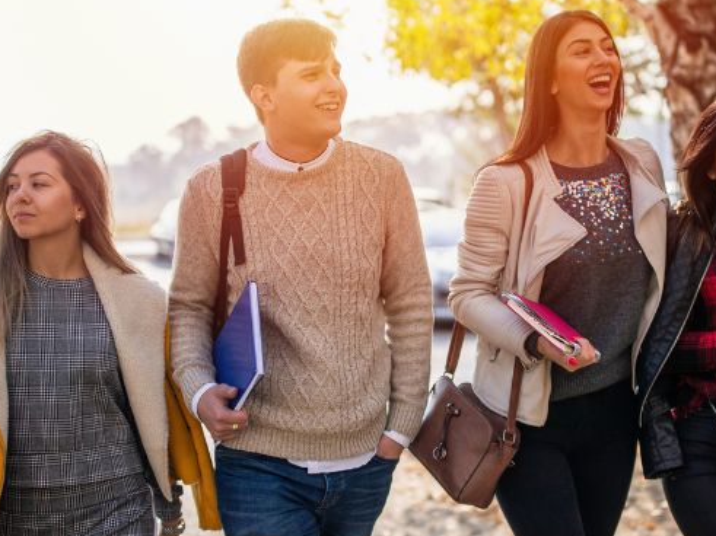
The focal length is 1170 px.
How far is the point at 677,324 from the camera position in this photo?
3.03 metres

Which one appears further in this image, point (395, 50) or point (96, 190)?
point (395, 50)

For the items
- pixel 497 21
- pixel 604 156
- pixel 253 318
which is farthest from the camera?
pixel 497 21

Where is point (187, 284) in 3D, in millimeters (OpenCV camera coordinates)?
(-445, 44, 3079)

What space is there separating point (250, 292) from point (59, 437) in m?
0.63

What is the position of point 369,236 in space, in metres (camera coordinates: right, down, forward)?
(0.03, -0.08, 3.08)

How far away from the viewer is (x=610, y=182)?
10.7 feet

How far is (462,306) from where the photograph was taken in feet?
10.5

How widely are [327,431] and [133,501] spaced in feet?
1.83

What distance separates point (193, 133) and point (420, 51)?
3626 cm

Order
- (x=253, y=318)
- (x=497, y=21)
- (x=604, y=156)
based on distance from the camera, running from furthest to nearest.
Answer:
(x=497, y=21) → (x=604, y=156) → (x=253, y=318)

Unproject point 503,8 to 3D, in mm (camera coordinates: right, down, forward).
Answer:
(1328, -2366, 10640)

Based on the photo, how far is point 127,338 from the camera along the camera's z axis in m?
3.07

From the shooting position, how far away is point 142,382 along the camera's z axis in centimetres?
306

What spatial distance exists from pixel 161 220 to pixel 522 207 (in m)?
25.9

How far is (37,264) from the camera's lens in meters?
3.14

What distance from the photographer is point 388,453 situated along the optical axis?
308 centimetres

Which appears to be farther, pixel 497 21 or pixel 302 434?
pixel 497 21

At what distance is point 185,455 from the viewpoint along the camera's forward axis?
10.3ft

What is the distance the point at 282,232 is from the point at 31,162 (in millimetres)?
685

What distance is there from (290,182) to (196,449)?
76 centimetres

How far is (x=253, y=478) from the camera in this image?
115 inches
